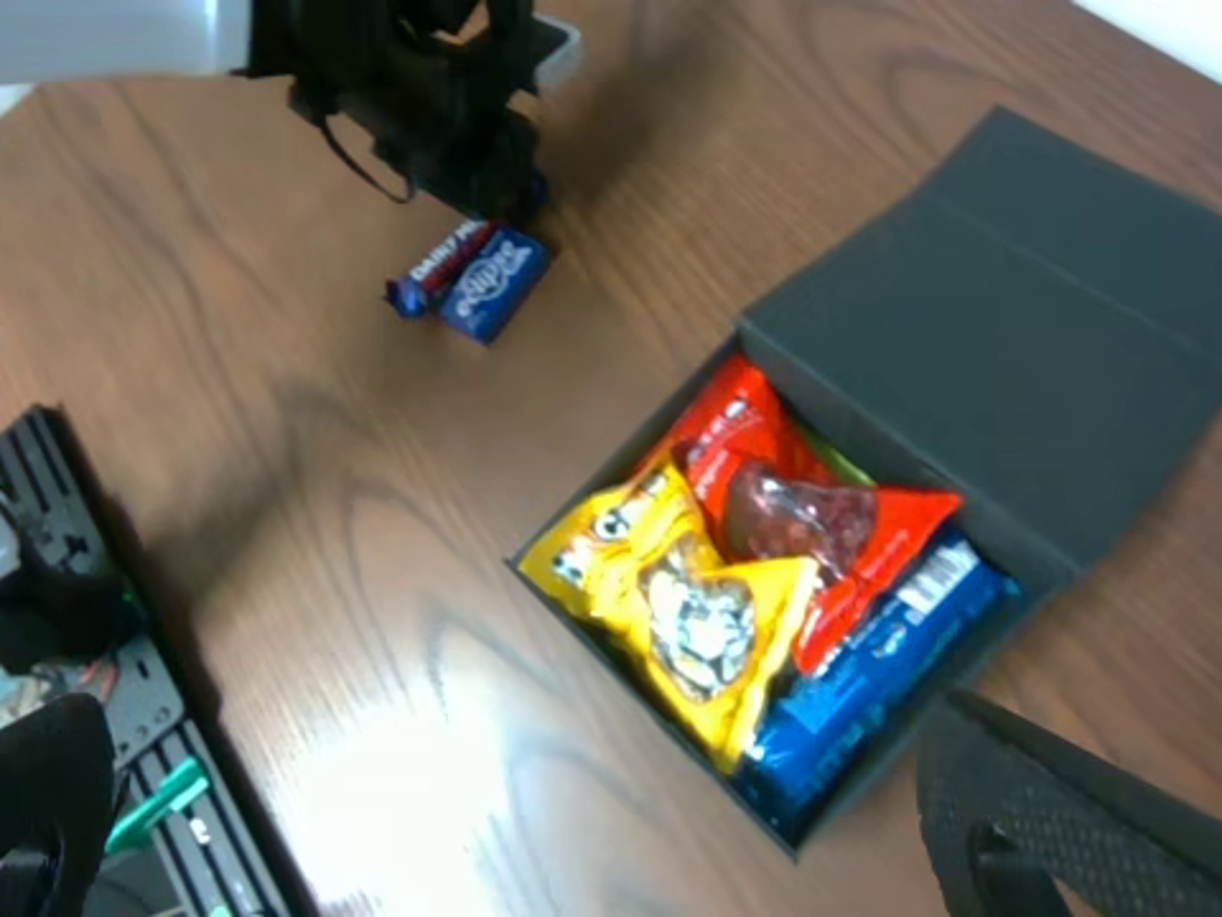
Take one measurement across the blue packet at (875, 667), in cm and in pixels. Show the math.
Real size: about 16.3 cm
Opposite edges: (750, 798), (979, 560)
Size in the image = sqrt((979 - 750)^2 + (798 - 560)^2) = 330 px
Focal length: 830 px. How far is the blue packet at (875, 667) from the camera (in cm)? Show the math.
Depth = focal length * real size / size in the image = 830 * 16.3 / 330 = 41.0 cm
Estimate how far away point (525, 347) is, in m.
0.57
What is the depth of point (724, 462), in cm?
44.4
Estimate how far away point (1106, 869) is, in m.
0.06
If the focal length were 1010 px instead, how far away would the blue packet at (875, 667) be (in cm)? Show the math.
Depth = focal length * real size / size in the image = 1010 * 16.3 / 330 = 49.9 cm
